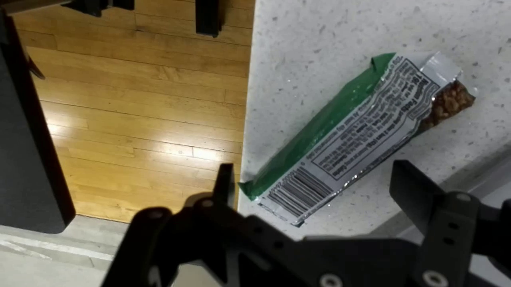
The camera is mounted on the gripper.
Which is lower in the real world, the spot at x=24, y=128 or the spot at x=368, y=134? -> The spot at x=24, y=128.
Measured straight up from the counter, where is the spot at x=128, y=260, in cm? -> 10.5 cm.
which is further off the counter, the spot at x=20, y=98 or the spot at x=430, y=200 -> The spot at x=430, y=200.
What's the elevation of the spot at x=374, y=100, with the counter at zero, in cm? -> 2.0 cm.
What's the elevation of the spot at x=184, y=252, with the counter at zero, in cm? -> 8.5 cm.
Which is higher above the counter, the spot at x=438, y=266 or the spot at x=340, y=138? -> The spot at x=438, y=266.
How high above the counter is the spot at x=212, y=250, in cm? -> 8.6 cm.
